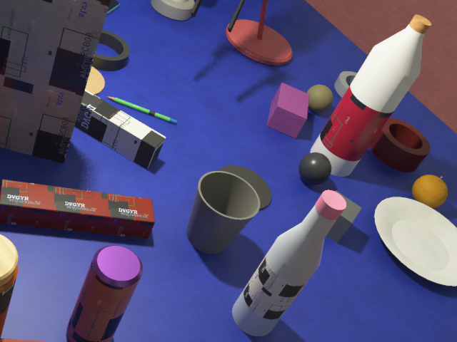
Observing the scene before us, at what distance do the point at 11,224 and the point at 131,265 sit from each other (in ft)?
0.760

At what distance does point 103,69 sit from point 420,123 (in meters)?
0.736

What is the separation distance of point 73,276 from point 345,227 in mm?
435

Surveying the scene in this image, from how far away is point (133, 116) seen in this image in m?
1.043

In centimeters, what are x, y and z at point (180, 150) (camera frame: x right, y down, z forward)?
(-7.9, -3.4, 102.4)

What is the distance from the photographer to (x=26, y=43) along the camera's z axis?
76.9 centimetres

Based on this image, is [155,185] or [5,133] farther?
[155,185]

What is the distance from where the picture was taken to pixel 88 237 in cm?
82.1

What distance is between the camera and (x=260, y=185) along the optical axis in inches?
40.56

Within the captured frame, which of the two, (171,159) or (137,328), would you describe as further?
(171,159)

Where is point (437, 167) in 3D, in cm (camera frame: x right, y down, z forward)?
(43.9, -0.8, 130.6)

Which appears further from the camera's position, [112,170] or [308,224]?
[112,170]

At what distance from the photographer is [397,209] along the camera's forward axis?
1.116 m

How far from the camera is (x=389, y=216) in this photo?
1.093 m

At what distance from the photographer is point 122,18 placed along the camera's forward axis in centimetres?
126.2

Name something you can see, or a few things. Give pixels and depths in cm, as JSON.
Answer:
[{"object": "bottle", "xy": [286, 268], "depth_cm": 72.3}, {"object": "plate", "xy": [419, 238], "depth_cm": 109.1}]

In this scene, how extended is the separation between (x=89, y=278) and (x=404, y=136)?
0.850 m

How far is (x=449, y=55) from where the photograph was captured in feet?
12.371
